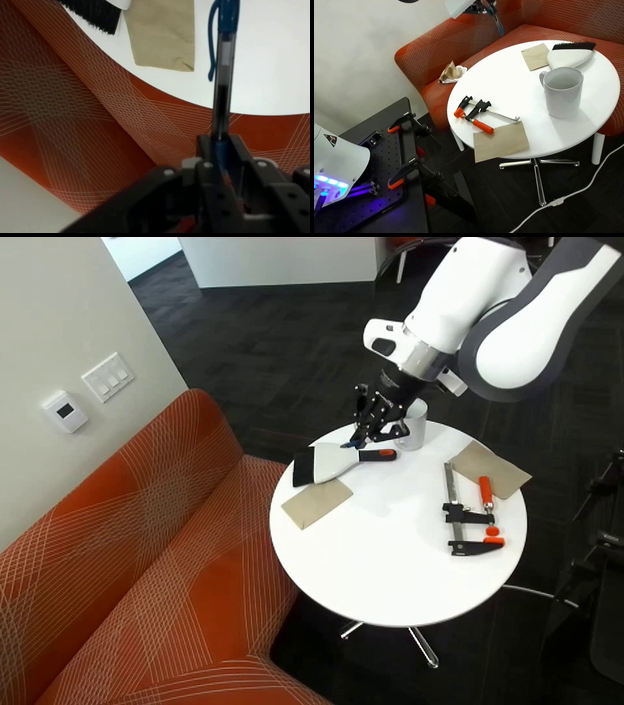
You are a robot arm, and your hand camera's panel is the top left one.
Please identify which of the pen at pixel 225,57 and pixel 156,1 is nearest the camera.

The pen at pixel 225,57.

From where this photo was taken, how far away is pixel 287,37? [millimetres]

Approximately 366 millimetres.

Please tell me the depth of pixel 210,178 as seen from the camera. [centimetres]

Approximately 12 centimetres.

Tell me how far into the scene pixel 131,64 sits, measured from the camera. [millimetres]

Approximately 482 millimetres.

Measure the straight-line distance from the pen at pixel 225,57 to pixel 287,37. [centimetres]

Approximately 26 centimetres.

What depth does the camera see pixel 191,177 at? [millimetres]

Approximately 126 millimetres.

